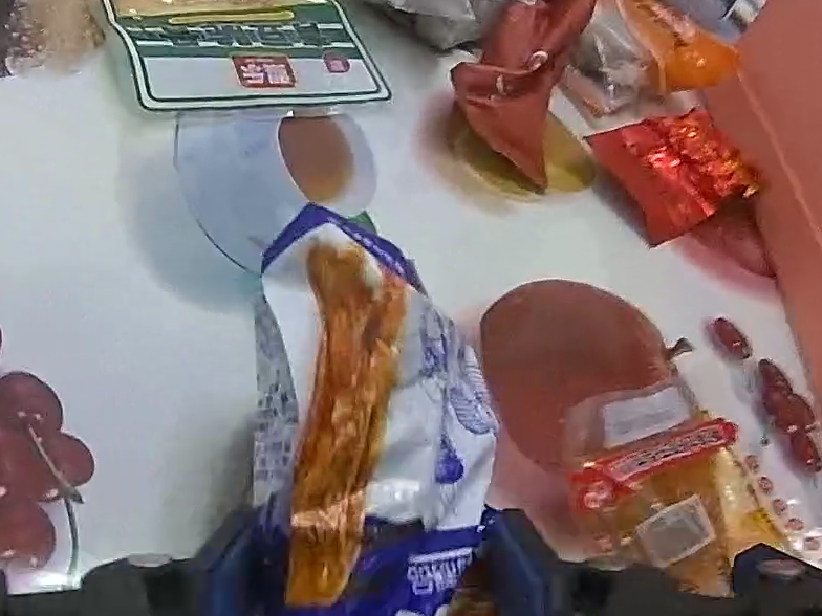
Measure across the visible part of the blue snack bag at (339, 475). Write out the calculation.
Actual size ≈ 4.0 cm
Edges: (253, 474), (489, 477)
Size in pixels = sqrt((489 - 253)^2 + (477 - 474)^2) = 236 px
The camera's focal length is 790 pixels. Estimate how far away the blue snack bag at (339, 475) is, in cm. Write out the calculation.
Depth = focal length * actual size / size in pixels = 790 * 4.0 / 236 = 13.4 cm
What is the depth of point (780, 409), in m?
0.272
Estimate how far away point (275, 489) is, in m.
0.125
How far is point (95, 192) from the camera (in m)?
0.213
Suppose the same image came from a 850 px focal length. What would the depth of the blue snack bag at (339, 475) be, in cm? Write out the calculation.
Depth = focal length * actual size / size in pixels = 850 * 4.0 / 236 = 14.4 cm
